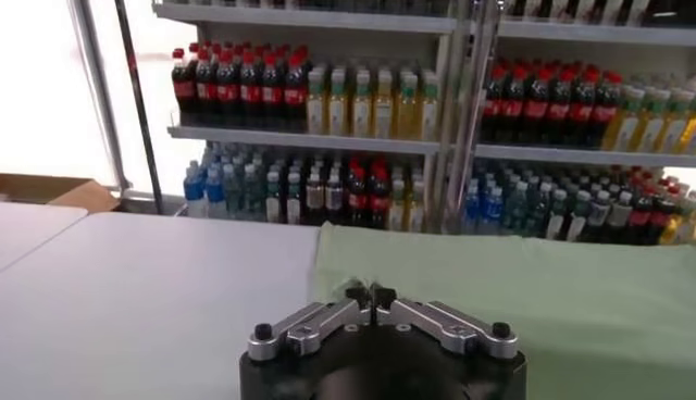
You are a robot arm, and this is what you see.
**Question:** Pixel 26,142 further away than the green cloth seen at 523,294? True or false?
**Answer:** True.

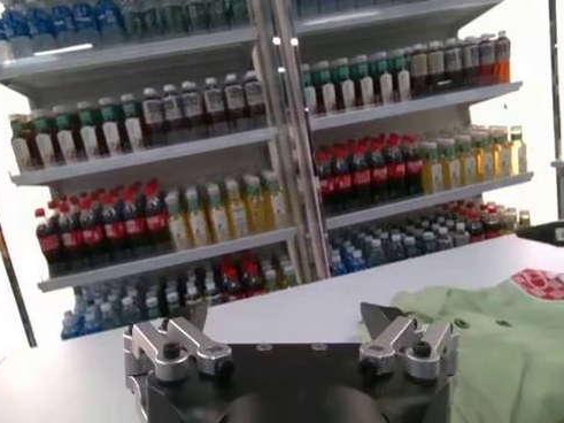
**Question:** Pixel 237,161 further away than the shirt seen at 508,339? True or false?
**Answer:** True.

